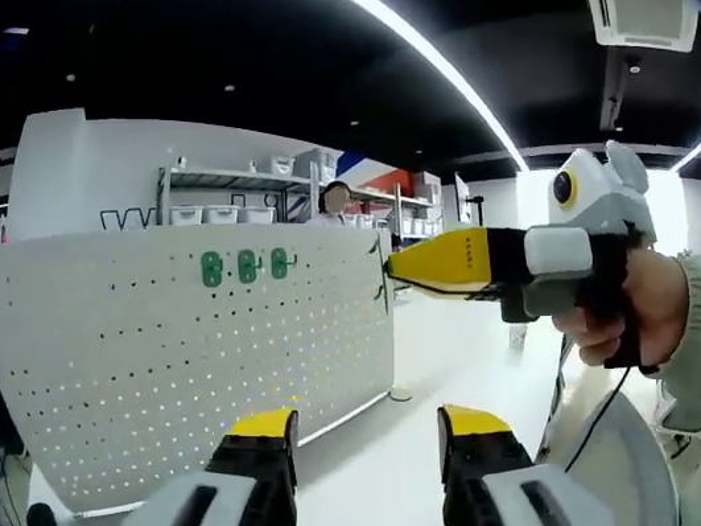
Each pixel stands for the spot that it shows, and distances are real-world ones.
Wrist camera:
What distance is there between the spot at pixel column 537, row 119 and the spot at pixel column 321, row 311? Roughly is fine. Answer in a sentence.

My estimate is 454 centimetres.

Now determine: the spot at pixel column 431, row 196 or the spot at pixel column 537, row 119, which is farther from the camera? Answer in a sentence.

My answer is the spot at pixel column 431, row 196.

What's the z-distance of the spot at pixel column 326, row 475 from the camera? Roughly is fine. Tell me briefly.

33 centimetres or so.

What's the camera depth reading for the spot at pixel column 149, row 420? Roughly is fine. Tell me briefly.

About 24 centimetres.

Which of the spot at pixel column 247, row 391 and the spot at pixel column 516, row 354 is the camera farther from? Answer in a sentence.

The spot at pixel column 516, row 354, it's more distant.

